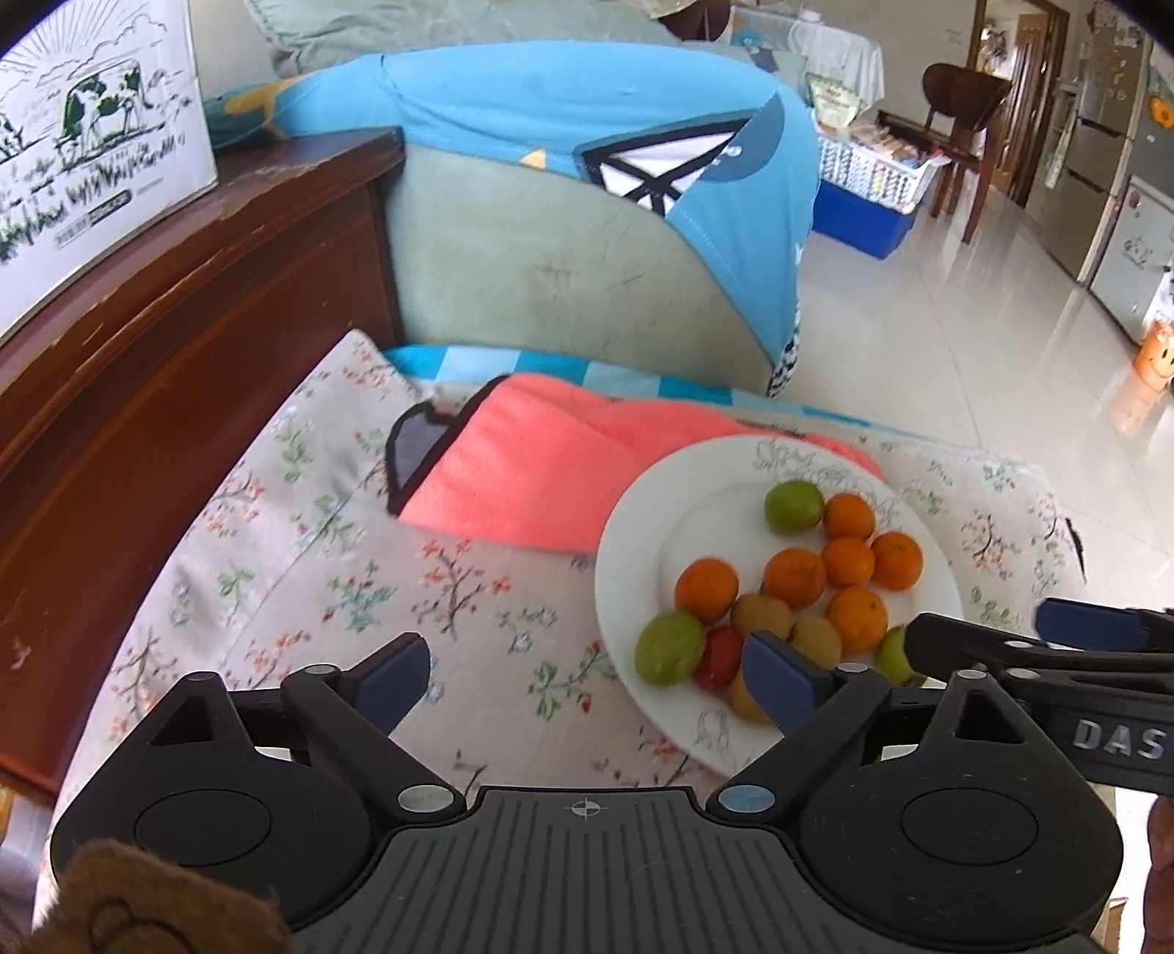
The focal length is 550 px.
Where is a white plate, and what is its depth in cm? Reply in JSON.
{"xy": [695, 505], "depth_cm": 29.6}
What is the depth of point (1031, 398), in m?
1.02
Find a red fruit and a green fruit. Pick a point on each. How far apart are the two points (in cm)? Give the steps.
Red fruit: at (719, 664), depth: about 22.7 cm
Green fruit: at (670, 647), depth: about 21.7 cm
Difference in the image plane: about 2.6 cm
Depth difference = 22.7 - 21.7 = 1.0 cm
Distance = sqrt(difference in the image plane^2 + depth difference^2) = sqrt(2.6^2 + 1.0^2) = 2.8 cm
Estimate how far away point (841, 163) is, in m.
1.29
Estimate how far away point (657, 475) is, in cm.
29.8
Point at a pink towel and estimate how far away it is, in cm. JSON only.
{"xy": [540, 465], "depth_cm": 29.7}
